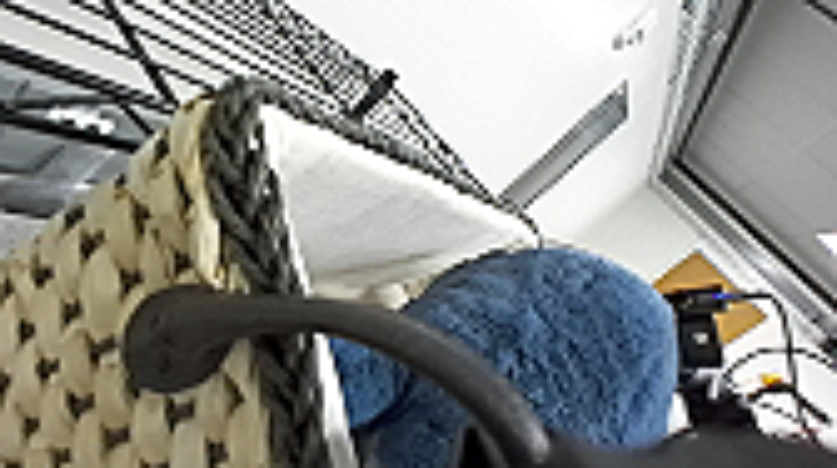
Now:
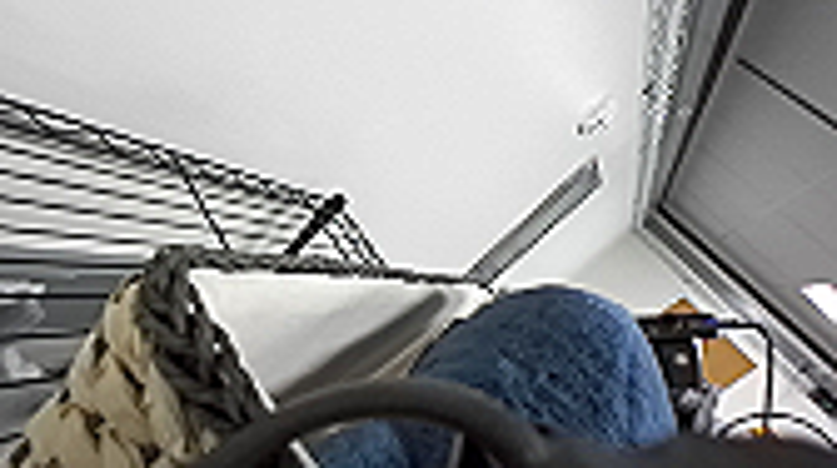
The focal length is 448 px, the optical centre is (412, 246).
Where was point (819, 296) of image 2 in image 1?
[833, 243]
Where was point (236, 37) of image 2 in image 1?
out of view
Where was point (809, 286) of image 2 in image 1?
[824, 234]
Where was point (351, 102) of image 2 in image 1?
out of view
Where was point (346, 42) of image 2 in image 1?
out of view
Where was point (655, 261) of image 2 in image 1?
[670, 216]
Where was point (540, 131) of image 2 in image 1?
[580, 36]
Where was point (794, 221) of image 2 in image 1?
[821, 162]
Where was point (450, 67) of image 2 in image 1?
out of view
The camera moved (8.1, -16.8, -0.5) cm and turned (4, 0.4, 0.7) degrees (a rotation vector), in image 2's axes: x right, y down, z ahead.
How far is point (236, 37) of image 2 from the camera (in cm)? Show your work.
Match in image 1: out of view, so can't triangulate
Depth by eye ≈ 54.2 cm
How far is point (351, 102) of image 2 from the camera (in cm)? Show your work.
Match in image 1: out of view, so can't triangulate
Depth by eye ≈ 73.2 cm
